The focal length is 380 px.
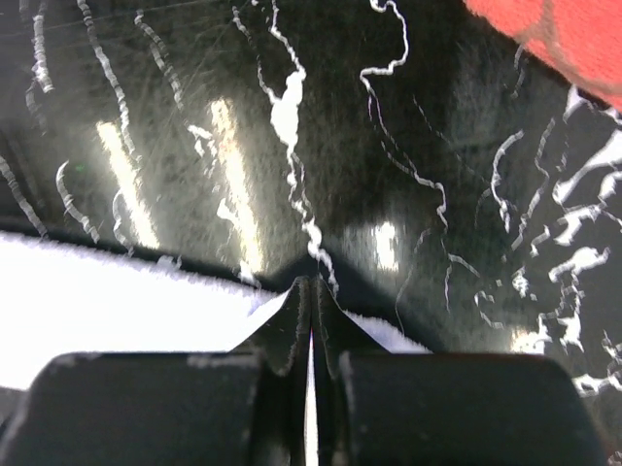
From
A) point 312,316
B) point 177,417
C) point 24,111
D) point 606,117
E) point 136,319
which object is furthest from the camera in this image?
point 136,319

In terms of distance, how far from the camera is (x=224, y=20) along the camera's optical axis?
0.436 ft

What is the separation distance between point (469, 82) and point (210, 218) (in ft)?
0.389

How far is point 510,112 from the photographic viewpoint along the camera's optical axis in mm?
135

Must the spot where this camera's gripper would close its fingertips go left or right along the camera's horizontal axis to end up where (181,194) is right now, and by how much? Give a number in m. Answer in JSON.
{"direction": "left", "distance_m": 0.057}

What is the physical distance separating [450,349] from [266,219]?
112 millimetres

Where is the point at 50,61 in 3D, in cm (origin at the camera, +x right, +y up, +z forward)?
(-10.4, 6.9, 14.7)

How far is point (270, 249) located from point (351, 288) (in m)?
0.042

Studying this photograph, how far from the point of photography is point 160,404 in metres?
0.031

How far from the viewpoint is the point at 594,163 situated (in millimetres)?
140

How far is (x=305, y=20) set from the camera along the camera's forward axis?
5.11 inches

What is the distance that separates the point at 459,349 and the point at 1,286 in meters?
0.240

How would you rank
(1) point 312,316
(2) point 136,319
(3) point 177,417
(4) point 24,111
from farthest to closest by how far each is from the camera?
(2) point 136,319 > (4) point 24,111 > (1) point 312,316 > (3) point 177,417

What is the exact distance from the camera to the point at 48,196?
7.01 inches

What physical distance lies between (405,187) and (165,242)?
11.4 centimetres

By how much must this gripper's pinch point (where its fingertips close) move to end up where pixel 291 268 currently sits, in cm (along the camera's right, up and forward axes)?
(-0.9, 0.5, 3.1)

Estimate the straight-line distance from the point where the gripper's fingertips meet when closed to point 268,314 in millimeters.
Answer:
45

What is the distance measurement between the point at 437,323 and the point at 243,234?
0.336ft

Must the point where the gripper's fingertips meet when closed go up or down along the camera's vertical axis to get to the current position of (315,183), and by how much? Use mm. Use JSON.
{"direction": "up", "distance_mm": 41}

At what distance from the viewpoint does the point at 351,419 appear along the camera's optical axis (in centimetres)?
3.2

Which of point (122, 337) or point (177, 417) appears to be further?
point (122, 337)

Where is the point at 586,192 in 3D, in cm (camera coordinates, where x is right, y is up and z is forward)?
(10.5, 1.7, 14.5)

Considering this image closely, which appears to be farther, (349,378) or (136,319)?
(136,319)

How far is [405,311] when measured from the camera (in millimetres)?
183

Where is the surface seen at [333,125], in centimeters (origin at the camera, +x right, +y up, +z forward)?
(0.7, 4.3, 14.6)

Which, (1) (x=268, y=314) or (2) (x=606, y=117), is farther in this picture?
(1) (x=268, y=314)

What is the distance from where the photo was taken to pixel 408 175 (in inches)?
5.95
